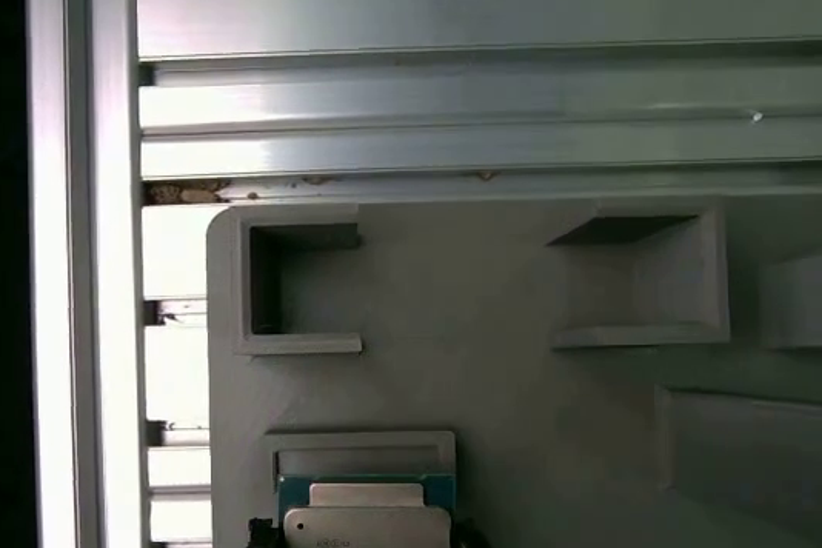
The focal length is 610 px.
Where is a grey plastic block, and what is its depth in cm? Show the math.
Pixel: (793, 287)
Endpoints: (793, 260), (793, 348)
Size in the image = 348 - 260 = 88 px
True size ≈ 2.6 cm
Depth = focal length · true size / size in the image = 610 · 2.6 / 88 = 18.0 cm
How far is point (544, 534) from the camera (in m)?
0.19
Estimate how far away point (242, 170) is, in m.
0.20
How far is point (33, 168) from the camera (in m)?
0.20
